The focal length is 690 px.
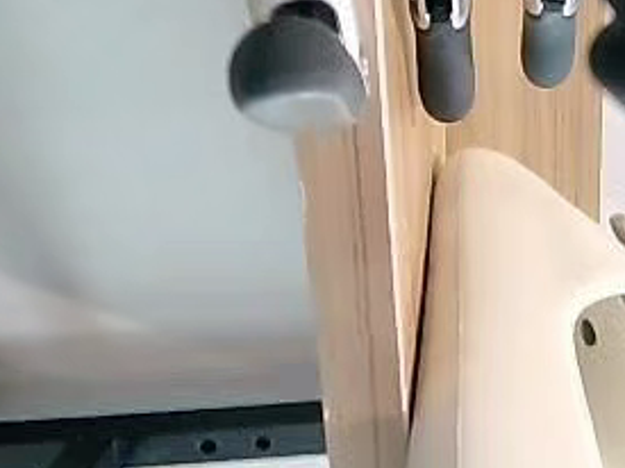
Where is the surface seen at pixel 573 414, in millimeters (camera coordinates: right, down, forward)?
(38, 27, 97)

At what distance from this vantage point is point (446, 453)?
0.304 feet

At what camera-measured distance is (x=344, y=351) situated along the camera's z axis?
9.9 centimetres

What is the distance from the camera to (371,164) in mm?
89

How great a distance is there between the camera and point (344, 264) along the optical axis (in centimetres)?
9.4

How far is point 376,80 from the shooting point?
0.09 m

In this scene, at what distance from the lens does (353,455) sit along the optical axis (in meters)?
0.10

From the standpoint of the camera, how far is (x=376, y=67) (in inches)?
3.54

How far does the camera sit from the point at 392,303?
0.10m

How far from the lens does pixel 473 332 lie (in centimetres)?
10.9
